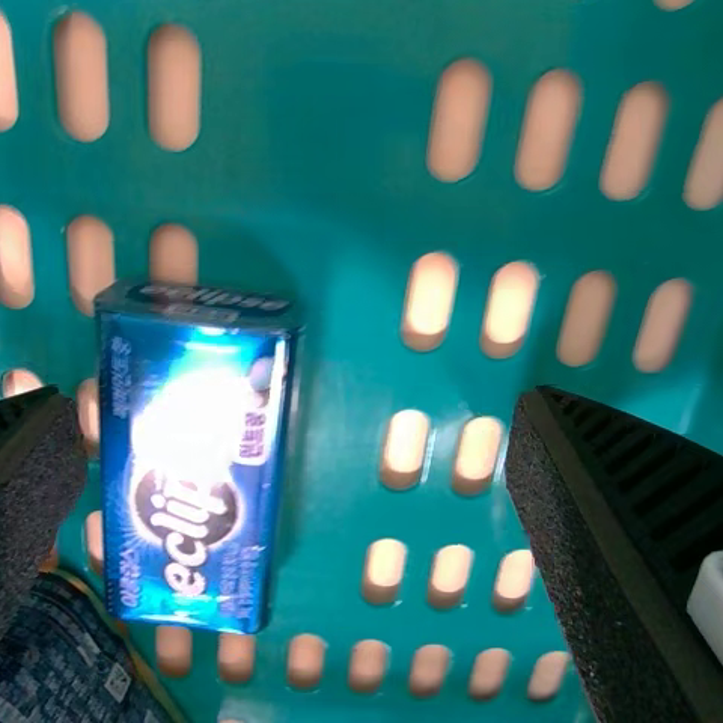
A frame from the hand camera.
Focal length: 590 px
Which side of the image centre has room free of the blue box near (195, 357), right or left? right
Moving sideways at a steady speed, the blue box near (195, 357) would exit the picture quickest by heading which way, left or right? left
